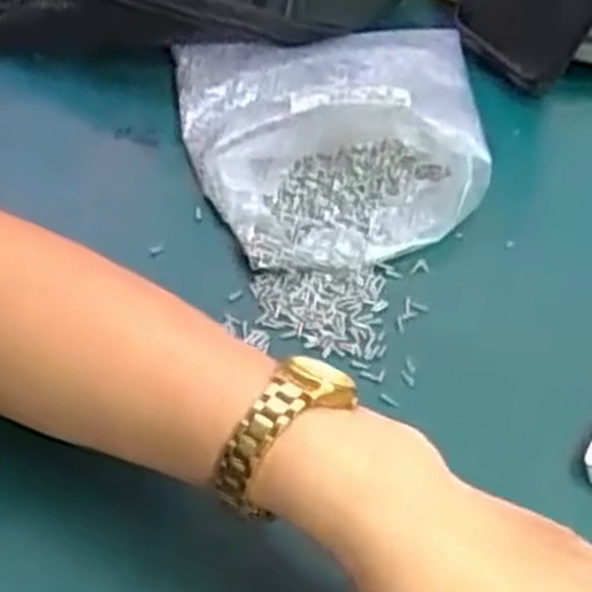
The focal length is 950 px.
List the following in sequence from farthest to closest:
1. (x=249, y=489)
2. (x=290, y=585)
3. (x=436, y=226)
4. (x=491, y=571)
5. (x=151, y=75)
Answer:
(x=151, y=75) → (x=436, y=226) → (x=290, y=585) → (x=249, y=489) → (x=491, y=571)

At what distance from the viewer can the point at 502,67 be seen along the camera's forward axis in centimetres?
59.0

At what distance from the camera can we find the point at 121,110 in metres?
0.552

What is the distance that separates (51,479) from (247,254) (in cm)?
15.8

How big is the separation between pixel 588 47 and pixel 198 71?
24.0 cm

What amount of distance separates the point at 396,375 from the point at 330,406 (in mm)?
131

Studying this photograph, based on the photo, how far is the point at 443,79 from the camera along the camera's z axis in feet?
1.791

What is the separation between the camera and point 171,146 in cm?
53.9

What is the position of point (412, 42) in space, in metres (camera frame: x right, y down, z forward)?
(0.069, -0.152, 0.592)

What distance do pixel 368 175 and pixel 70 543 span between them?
26.1cm

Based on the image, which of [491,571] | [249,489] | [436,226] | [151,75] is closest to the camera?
[491,571]

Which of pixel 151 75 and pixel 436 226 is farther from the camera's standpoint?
pixel 151 75

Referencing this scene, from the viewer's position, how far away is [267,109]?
525 millimetres

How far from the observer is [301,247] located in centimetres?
48.3

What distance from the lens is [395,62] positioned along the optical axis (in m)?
0.560

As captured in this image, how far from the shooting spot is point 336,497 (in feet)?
0.981

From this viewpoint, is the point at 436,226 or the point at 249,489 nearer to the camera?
the point at 249,489

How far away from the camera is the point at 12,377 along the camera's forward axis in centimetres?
35.1

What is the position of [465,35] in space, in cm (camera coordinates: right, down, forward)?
(10.4, -16.1, 61.4)

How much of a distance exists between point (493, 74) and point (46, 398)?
0.367 meters

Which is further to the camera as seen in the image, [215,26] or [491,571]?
[215,26]

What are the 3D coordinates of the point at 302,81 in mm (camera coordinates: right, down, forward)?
(3, -125, 568)

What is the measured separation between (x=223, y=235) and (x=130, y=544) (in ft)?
0.591
